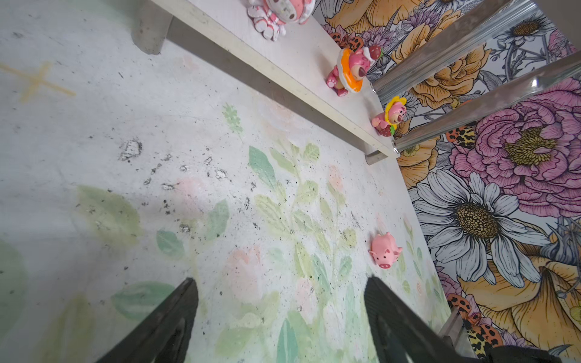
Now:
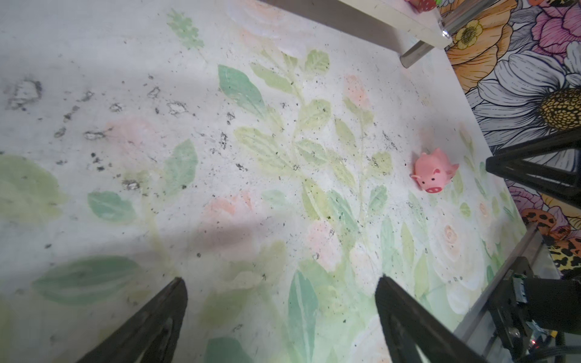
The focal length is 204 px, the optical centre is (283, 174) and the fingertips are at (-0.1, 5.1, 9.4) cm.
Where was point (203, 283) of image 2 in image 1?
[221, 318]
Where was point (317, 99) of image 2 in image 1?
[310, 180]
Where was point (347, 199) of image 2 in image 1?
[324, 264]
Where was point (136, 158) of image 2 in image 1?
[191, 208]
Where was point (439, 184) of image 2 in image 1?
[388, 261]
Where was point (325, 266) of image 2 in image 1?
[305, 318]
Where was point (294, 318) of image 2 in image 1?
[280, 361]
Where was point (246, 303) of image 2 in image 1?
[248, 341]
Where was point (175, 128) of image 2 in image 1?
[217, 189]
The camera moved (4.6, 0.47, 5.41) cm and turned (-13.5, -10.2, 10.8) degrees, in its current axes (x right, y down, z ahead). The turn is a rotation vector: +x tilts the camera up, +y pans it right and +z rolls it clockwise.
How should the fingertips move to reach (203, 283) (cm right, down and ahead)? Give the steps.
Match in image 1: (221, 318)
Lens distortion: small
With the camera's turn undone = (221, 318) rotated by (13.5, 10.2, -10.8) degrees = (284, 257)
Shift in x = 284 − 203 = 81 px
Pixels from centre = 284 − 283 = 1 px
Depth = (focal length × move right − pixels from centre × move ahead) ÷ shift = (204 × 4.6 − 1 × 5.41) ÷ 81 = (938.4 − 5.41) ÷ 81 = 932.99 ÷ 81 = 11.5 cm
Right of the camera ≈ -4.5 cm
Down from the camera ≈ 5.7 cm
Offset = (right, down, depth) − fingertips = (-4.5, 5.7, 11.5) − (-0.1, 5.1, 9.4) = (-4.4, 0.6, 2.1) cm
If I closed now, would that point be between the fingertips? no
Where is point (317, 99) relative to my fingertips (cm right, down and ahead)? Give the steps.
Match in image 1: (310, 180)
Lens distortion: small
With the camera's turn undone = (310, 180) rotated by (13.5, 10.2, -10.8) degrees = (345, 122)
Shift in x = 345 − 317 = 28 px
Pixels from centre = 345 − 283 = 62 px
Depth = (focal length × move right − pixels from centre × move ahead) ÷ shift = (204 × 4.6 − 62 × 5.41) ÷ 28 = (938.4 − 335.42) ÷ 28 = 602.98 ÷ 28 = 21.5 cm
Right of the camera ≈ 3.6 cm
Down from the camera ≈ -7.4 cm
Offset = (right, down, depth) − fingertips = (3.6, -7.4, 21.5) − (-0.1, 5.1, 9.4) = (3.7, -12.5, 12.1) cm
If I closed now, would that point be between the fingertips? no
